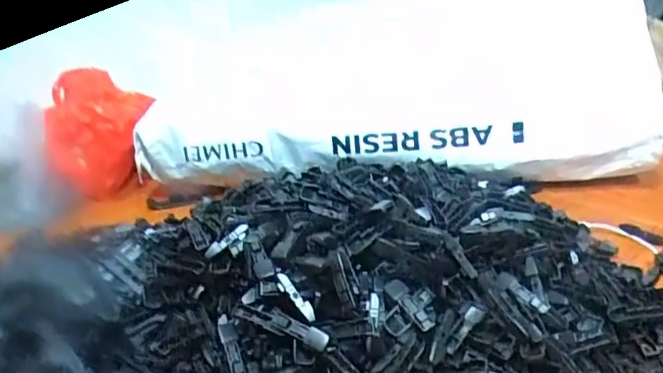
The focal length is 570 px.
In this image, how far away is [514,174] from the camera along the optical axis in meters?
0.771

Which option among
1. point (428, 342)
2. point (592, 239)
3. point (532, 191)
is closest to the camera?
point (428, 342)

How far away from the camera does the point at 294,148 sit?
2.581 ft

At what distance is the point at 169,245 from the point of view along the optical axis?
1.831 feet

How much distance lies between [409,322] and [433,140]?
0.357 meters

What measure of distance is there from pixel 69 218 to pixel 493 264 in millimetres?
657

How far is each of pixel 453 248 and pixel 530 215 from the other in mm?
120

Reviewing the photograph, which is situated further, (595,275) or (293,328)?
(595,275)

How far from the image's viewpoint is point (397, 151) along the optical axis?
76.3cm

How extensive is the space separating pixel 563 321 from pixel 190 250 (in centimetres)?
34.1

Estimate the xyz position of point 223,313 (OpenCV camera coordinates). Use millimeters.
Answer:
(-96, 113, 508)

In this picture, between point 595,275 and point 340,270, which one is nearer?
point 340,270

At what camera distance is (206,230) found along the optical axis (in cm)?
57.1

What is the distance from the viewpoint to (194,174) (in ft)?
2.691

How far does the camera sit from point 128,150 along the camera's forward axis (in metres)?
0.858

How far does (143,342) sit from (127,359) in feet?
0.106

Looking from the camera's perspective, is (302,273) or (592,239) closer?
(302,273)

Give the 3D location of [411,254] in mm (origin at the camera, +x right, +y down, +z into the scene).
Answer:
(73, 62, 523)

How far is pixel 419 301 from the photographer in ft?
1.563

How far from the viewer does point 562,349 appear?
45.9cm

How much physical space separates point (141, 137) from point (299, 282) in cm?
43.4

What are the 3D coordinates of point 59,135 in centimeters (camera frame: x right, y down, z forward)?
(-42.0, -7.9, 88.1)

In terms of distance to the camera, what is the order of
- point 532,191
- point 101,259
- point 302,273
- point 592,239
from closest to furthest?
point 302,273
point 101,259
point 592,239
point 532,191
